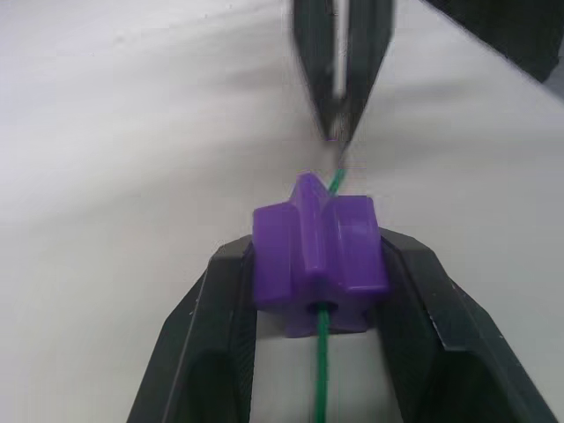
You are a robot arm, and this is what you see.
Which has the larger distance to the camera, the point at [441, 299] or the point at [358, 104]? The farther one is the point at [358, 104].
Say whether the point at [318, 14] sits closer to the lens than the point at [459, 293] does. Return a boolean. false
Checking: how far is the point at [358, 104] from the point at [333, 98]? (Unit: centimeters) Estimated: 1.1 cm.
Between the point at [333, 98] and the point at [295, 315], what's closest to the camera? The point at [295, 315] is closest.
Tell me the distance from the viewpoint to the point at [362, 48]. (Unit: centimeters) About 11.1 cm from the camera.
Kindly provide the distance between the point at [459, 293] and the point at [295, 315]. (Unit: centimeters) Around 3.7 cm, point to point.
